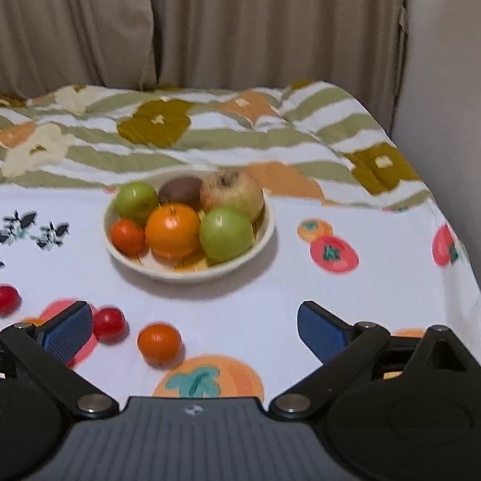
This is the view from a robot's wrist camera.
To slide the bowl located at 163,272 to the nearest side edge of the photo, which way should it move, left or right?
left

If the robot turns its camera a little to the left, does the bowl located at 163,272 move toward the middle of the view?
yes

